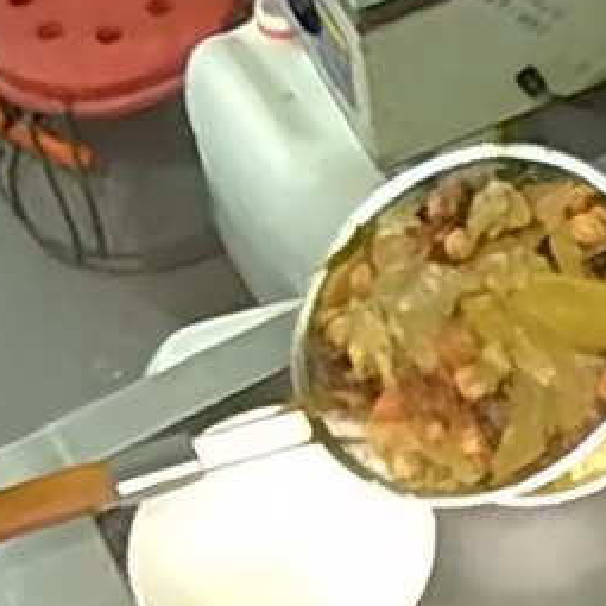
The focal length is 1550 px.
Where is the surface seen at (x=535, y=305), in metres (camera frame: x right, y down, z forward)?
(0.113, 0.001, 0.747)

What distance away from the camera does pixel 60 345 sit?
1.94 m

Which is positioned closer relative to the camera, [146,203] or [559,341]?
[559,341]

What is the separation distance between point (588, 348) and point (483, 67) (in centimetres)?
54.4

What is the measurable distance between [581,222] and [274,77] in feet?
2.75

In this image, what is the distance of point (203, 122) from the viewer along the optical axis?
5.404 ft

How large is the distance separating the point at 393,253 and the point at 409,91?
465 mm

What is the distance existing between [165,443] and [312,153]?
0.77 m

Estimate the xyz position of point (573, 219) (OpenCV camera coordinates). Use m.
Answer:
(0.138, -0.042, 0.779)

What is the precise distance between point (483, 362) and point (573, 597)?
183 mm

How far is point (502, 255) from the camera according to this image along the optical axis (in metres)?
0.77

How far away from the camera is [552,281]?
2.469 ft

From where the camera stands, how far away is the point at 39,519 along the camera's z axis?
0.77 metres

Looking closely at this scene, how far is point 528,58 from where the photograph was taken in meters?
1.25

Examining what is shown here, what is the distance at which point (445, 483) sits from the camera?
764mm

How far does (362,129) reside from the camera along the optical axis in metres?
1.30

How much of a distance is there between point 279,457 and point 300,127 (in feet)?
2.63

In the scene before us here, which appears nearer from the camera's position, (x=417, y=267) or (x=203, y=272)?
(x=417, y=267)

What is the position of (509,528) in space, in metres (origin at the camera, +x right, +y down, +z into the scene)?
(0.114, 0.125, 0.854)

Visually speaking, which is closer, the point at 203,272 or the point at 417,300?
the point at 417,300

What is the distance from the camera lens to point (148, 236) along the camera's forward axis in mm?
1919
